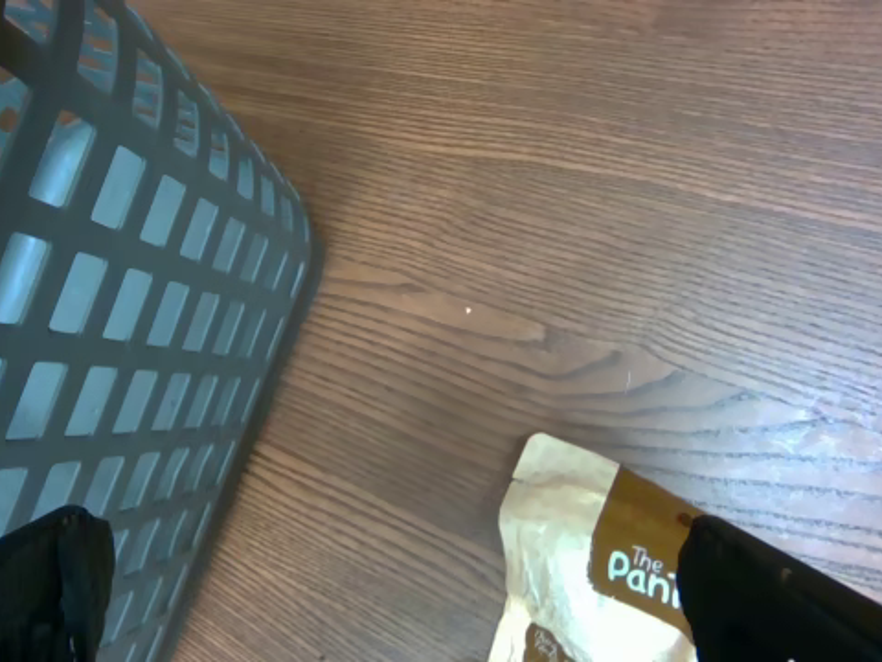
how much further forward from fingertips to the dark grey slotted plastic basket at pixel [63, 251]
Answer:
9.7 cm
Is the dark grey slotted plastic basket to the gripper's left or to its right?
Answer:
left
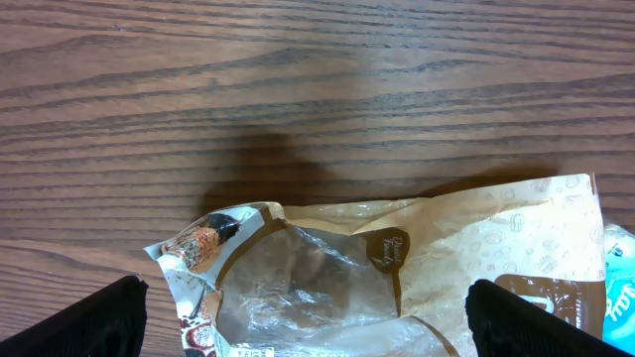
how much further forward from fingertips to the teal packet
Answer:
4.4 cm
Is the teal packet to the gripper's left or to its right?
Answer:
right
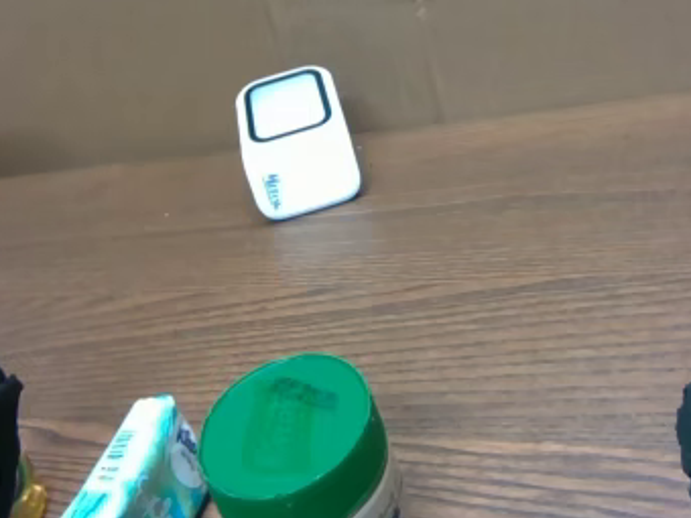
how much further forward from fingertips to the pale green packet
Answer:
12.1 cm
Is the pale green packet to the gripper's left or to its right?
Answer:
left
